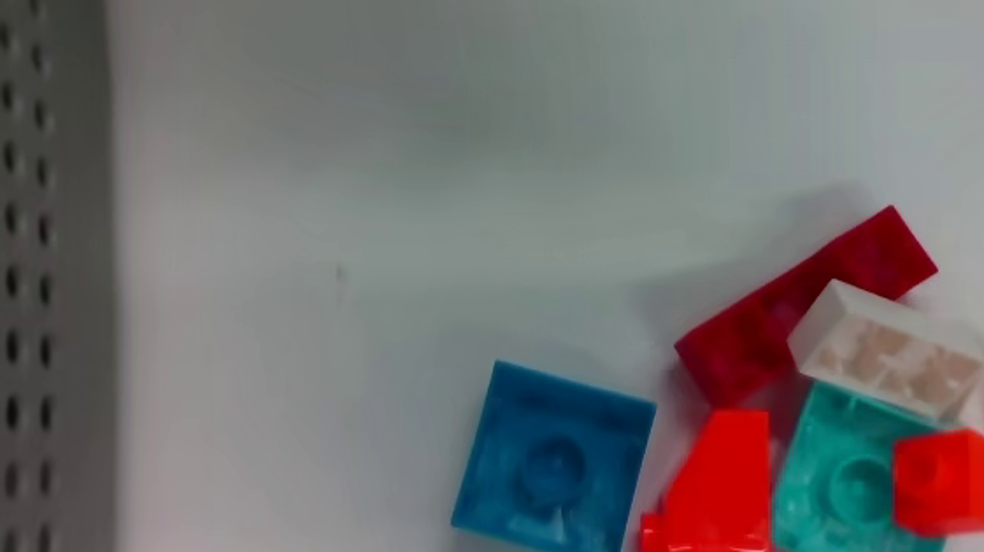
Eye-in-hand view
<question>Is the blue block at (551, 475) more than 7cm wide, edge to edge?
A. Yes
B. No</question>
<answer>B</answer>
